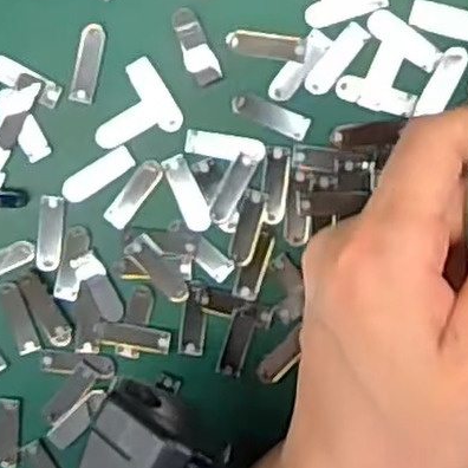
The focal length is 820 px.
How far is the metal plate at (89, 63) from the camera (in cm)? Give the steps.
Endpoints: (96, 23), (79, 103)
Physical span ≈ 2.9 cm
Span in pixels = √((96 − 79)² + (103 − 23)²) = 82 px
Distance = focal length × physical span / span in pixels = 820 × 2.9 / 82 = 29.0 cm
